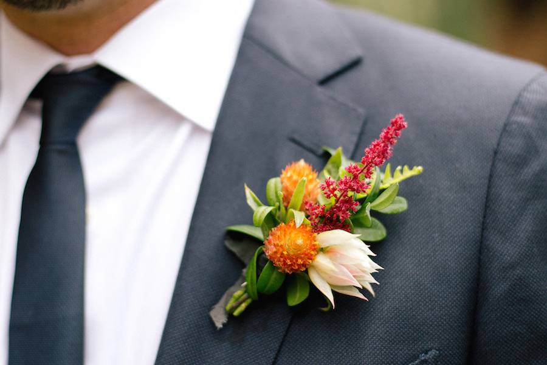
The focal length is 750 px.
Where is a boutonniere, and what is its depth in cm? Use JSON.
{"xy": [318, 227], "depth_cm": 35.6}
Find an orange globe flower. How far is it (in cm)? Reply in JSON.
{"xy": [291, 247], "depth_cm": 34.6}
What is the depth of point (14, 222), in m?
0.446
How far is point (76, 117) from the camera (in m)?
0.463
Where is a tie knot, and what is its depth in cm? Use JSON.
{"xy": [70, 101], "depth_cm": 46.4}
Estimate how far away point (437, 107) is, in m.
0.432
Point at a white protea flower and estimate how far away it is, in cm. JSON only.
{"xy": [343, 265], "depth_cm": 34.5}
